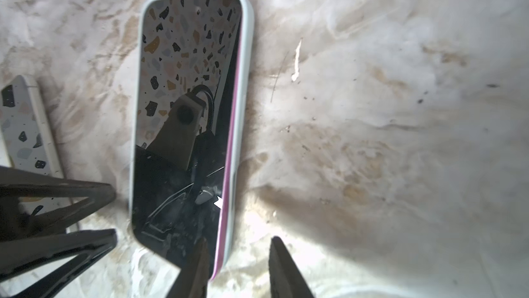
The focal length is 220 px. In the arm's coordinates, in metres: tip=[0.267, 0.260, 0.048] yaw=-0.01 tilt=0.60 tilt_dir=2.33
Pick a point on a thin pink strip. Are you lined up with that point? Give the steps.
Thin pink strip: at (230, 152)
Going straight down, the gripper lands at: (260, 218)
Gap right in the picture ≈ -0.013 m
Gap up in the picture ≈ 0.036 m
Picture right, in the arm's axes = (cos(yaw), sin(yaw)) = (cos(-0.01), sin(-0.01)) = (1.000, -0.010)
Picture up, in the arm's axes = (-sin(yaw), cos(yaw)) = (0.010, 1.000)
Move = gap right · picture right + gap up · picture up = -0.013 · (1.000, -0.010) + 0.036 · (0.010, 1.000) = (-0.013, 0.036) m
Goal = tip + move = (0.267, 0.260) + (-0.013, 0.036) = (0.254, 0.296) m
Distance to move = √((-0.013)² + 0.036²) = 0.038 m
Lined up (within 0.02 m)? 0.038 ≥ 0.02, so no
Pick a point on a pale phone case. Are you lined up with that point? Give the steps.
Pale phone case: at (244, 67)
Going straight down, the gripper lands at: (260, 218)
Gap right in the picture ≈ -0.006 m
Gap up in the picture ≈ 0.077 m
Picture right, in the arm's axes = (cos(yaw), sin(yaw)) = (cos(-0.01), sin(-0.01)) = (1.000, -0.010)
Picture up, in the arm's axes = (-sin(yaw), cos(yaw)) = (0.010, 1.000)
Move = gap right · picture right + gap up · picture up = -0.006 · (1.000, -0.010) + 0.077 · (0.010, 1.000) = (-0.005, 0.077) m
Goal = tip + move = (0.267, 0.260) + (-0.005, 0.077) = (0.262, 0.337) m
Distance to move = √((-0.005)² + 0.077²) = 0.077 m
Lined up (within 0.02 m)? 0.077 ≥ 0.02, so no
